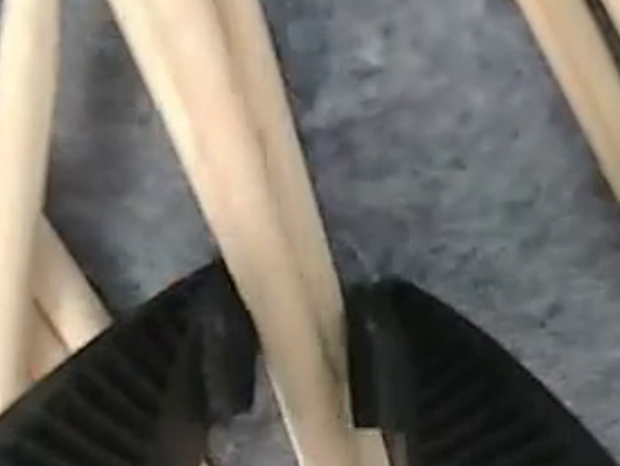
Q: distance between the spot at pixel (x=39, y=197) and the spot at pixel (x=428, y=347)?
(A) 6.9 centimetres (B) 4.3 centimetres (C) 11.1 centimetres
B
Seen from the camera, which is farther off, the spot at pixel (x=234, y=446) or the spot at pixel (x=458, y=170)?
(A) the spot at pixel (x=458, y=170) (B) the spot at pixel (x=234, y=446)
B
How far apart are the spot at pixel (x=458, y=170) and the spot at pixel (x=234, y=446) in real space, point to point?
(A) 6.5 centimetres (B) 4.7 centimetres (C) 2.4 centimetres (D) 3.3 centimetres
B
From the camera, how far is the spot at pixel (x=428, y=347)?
(A) 10.7 centimetres (B) 6.4 centimetres (C) 18.0 centimetres (D) 30.3 centimetres
A
